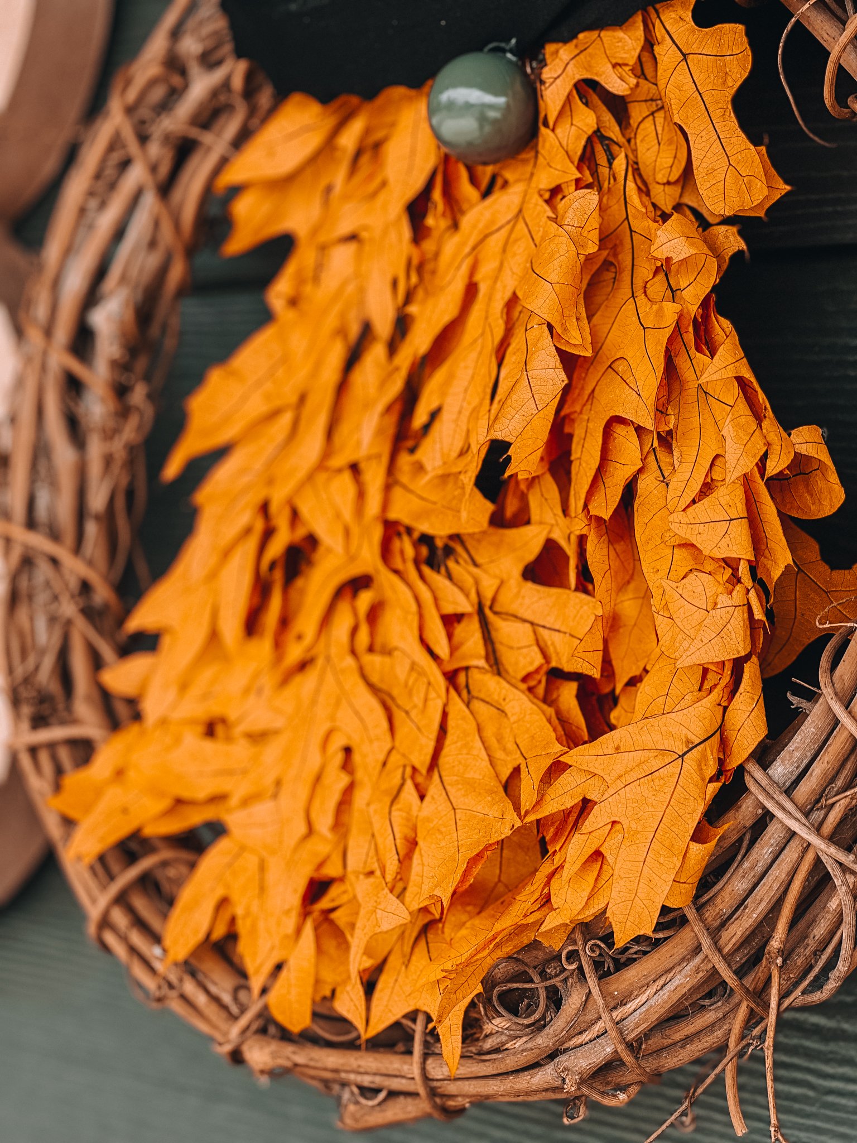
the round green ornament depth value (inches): 15.4
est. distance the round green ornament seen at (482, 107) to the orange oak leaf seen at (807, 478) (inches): 5.7
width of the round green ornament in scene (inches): 1.3
